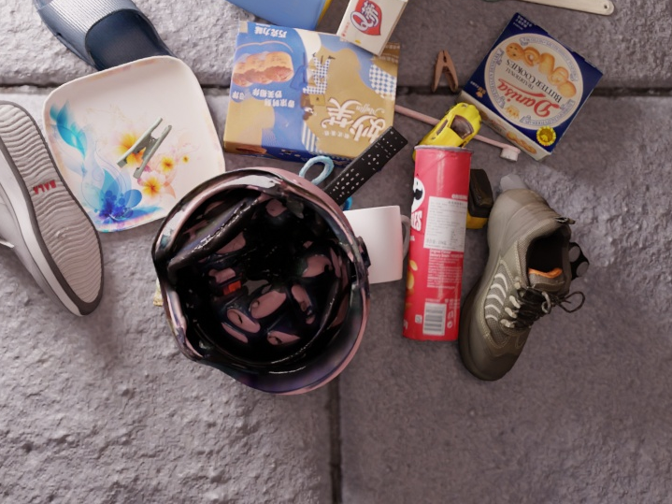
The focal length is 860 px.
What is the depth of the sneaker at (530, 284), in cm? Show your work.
Edges: (538, 193), (482, 380)
Physical span across the line of sight ≈ 22.8 cm
Span in pixels = √((538 − 482)² + (380 − 193)²) = 195 px
Depth = focal length × physical span ÷ span in pixels = 860 × 22.8 ÷ 195 = 100.6 cm
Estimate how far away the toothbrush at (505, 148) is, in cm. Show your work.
Edges: (394, 107), (518, 156)
Physical span across the line of sight ≈ 17.4 cm
Span in pixels = √((518 − 394)² + (156 − 107)²) = 133 px
Depth = focal length × physical span ÷ span in pixels = 860 × 17.4 ÷ 133 = 112.5 cm
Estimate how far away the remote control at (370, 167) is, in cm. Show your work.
Edges: (332, 198), (399, 133)
Physical span across the line of sight ≈ 11.3 cm
Span in pixels = √((399 − 332)² + (198 − 133)²) = 93 px
Depth = focal length × physical span ÷ span in pixels = 860 × 11.3 ÷ 93 = 104.5 cm
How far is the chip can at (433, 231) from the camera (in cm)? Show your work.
Edges: (443, 147), (429, 340)
Physical span across the line of sight ≈ 23.5 cm
Span in pixels = √((443 − 429)² + (340 − 147)²) = 194 px
Depth = focal length × physical span ÷ span in pixels = 860 × 23.5 ÷ 194 = 104.2 cm
